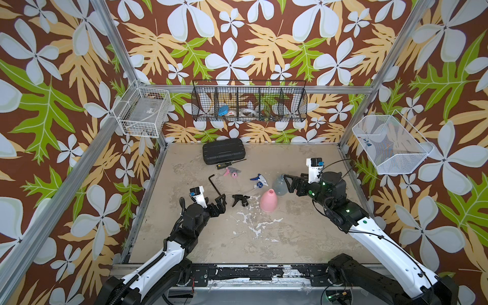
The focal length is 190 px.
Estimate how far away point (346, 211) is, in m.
0.541
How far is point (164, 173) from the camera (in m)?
1.093
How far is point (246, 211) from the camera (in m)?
0.922
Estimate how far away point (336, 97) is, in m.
1.009
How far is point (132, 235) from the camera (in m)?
0.906
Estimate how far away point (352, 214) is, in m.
0.534
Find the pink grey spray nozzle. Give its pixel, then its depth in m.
(234, 172), 1.069 m
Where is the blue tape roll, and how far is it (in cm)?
(222, 110), 98.9 cm
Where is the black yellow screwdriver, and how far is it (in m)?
(223, 165), 1.097 m
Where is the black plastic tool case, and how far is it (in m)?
(226, 150), 1.114 m
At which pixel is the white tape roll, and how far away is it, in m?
(248, 112), 1.005 m
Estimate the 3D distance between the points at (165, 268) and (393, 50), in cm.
121.7
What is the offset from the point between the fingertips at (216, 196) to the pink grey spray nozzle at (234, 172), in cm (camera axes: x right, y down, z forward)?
7.1, -9.9, 22.5
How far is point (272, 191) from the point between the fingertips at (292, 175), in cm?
14.1
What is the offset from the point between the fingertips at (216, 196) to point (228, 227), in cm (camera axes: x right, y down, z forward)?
5.1, 16.3, 6.0
